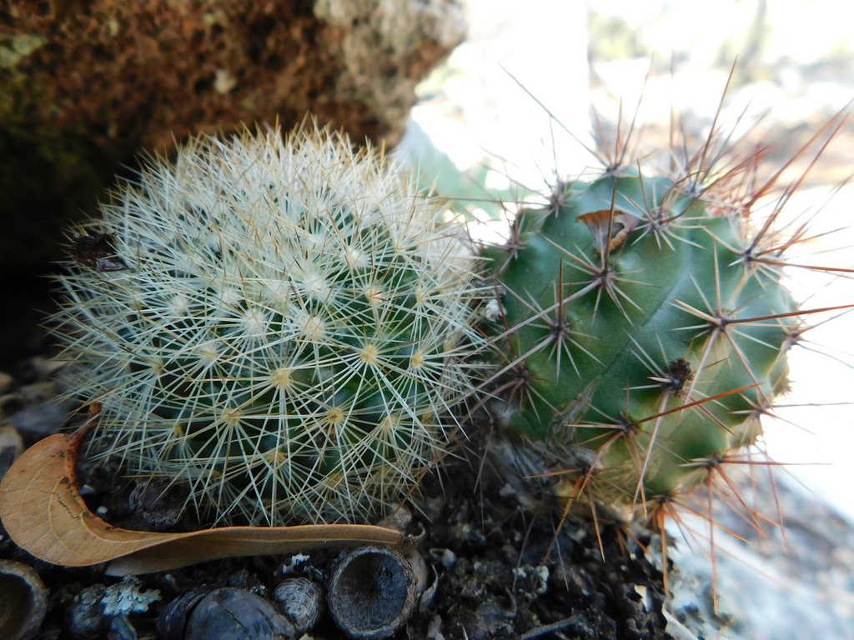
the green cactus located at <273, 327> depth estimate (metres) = 0.081
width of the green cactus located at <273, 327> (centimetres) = 5.2
